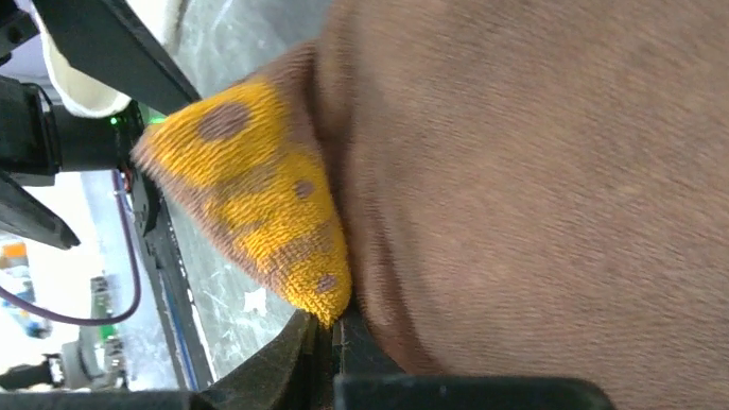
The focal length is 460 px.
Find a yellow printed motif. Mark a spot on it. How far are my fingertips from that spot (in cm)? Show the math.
Where the fingertips would meet: pixel (333, 310), depth ≈ 14.9 cm
Yellow printed motif: pixel (228, 158), depth ≈ 11.9 cm
Ahead = object depth - fingertip depth = 11.9 - 14.9 = -3.0 cm
Right of the fingertips ≈ -2.6 cm
Down from the fingertips ≈ -4.3 cm
Total distance = √(ahead² + right² + down²) = √((-3.0)² + (-2.6)² + (-4.3)²) = 5.9 cm
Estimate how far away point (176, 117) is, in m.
0.117
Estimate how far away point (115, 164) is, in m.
0.452
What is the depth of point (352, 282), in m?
0.137
